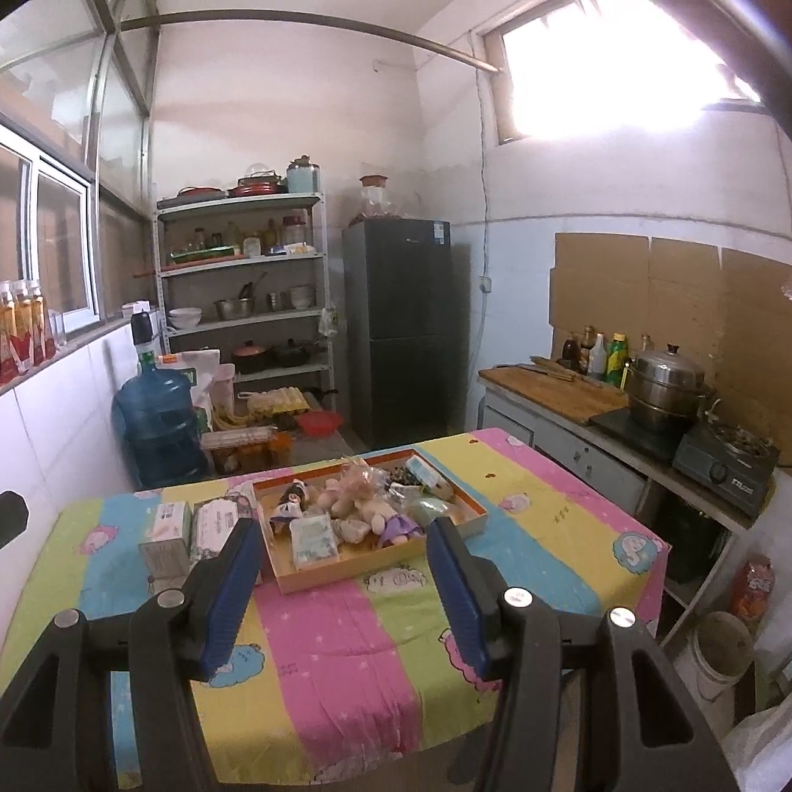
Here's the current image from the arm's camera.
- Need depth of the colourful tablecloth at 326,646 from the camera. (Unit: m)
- 0.348 metres
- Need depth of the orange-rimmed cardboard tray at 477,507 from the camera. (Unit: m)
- 0.513 metres
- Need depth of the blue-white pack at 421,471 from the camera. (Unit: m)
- 0.562 metres
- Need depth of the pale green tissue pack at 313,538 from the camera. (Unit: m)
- 0.461 metres
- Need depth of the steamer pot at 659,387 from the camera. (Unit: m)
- 0.789 metres
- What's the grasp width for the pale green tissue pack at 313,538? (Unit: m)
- 0.057 metres
